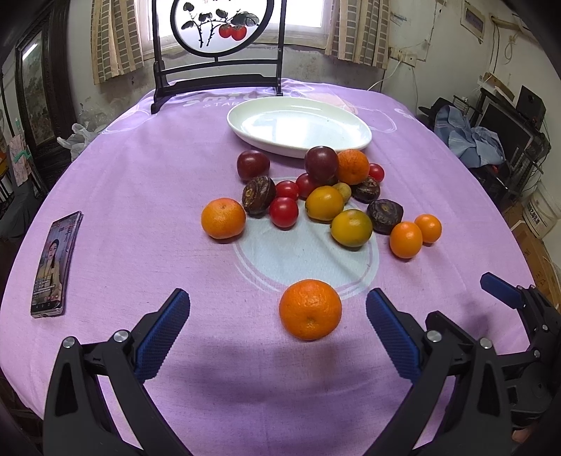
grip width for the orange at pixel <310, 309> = 4 cm.
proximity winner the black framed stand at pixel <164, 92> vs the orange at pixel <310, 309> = The orange.
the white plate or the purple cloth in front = The purple cloth.
